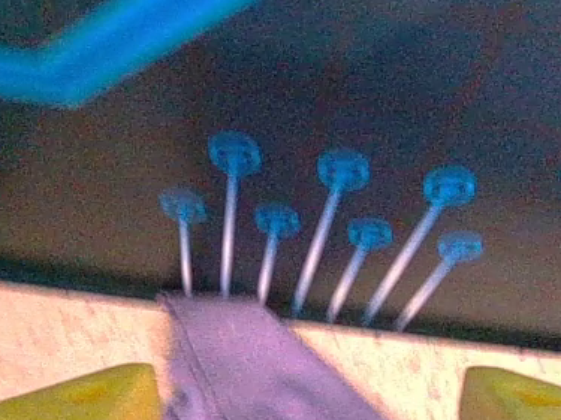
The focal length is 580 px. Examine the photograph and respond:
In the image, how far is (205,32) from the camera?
0.488ft

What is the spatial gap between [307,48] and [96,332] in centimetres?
19.2

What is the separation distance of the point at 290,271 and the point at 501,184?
0.105m

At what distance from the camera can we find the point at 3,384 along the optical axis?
0.268m

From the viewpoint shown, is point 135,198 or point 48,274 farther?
point 48,274

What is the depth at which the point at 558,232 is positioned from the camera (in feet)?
0.697

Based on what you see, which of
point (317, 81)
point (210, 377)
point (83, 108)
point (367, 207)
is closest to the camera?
point (317, 81)

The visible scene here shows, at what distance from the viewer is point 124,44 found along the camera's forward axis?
0.156 m

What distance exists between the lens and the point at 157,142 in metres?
0.192

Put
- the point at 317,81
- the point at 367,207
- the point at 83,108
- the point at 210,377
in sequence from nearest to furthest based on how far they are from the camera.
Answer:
the point at 317,81 < the point at 83,108 < the point at 367,207 < the point at 210,377

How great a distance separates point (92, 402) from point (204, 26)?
0.100 m

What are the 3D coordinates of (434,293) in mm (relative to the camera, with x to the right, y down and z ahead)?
(71, 38, 269)

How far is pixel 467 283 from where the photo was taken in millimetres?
257

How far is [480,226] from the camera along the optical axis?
21.5 centimetres

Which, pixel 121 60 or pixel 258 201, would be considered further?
pixel 258 201

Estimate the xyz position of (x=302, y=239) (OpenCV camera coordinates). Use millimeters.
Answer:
(9, 12, 237)

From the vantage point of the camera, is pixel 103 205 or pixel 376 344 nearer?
pixel 103 205

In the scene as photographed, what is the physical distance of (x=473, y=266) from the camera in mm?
242

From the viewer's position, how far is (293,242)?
24.0 cm

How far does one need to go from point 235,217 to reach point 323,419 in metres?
0.112

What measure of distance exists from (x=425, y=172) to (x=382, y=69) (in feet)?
0.161

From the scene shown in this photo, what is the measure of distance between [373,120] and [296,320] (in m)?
0.153

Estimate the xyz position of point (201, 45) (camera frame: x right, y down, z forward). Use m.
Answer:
(-0.021, -0.044, 0.153)
